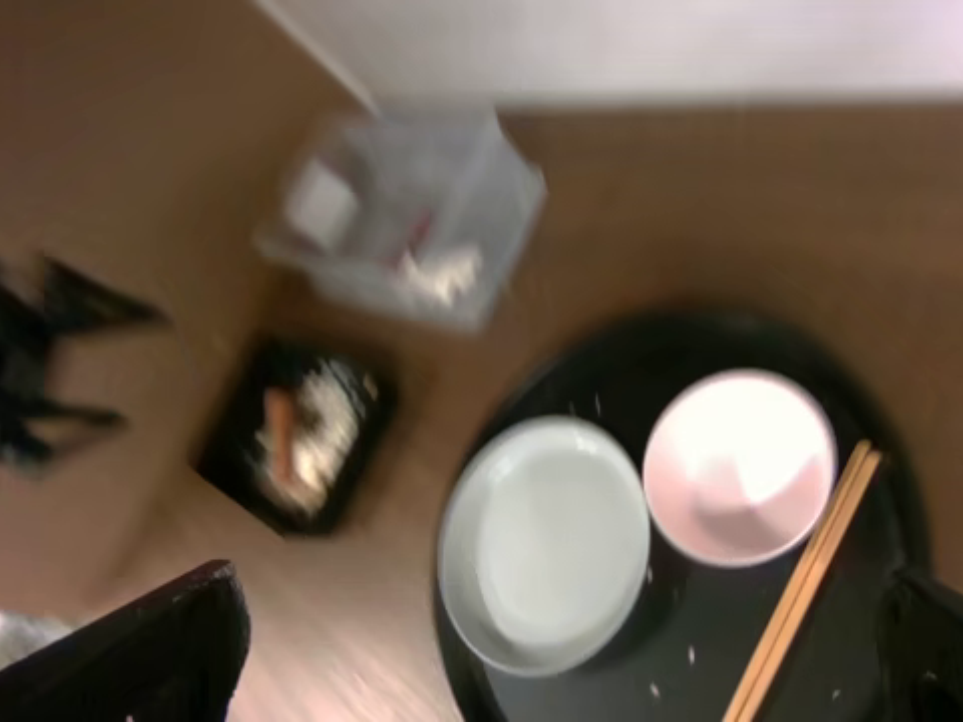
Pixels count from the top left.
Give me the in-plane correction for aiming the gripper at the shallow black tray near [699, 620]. 3.7 inches to the right, 10.2 inches down
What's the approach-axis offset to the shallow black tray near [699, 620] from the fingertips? around 9.5 inches
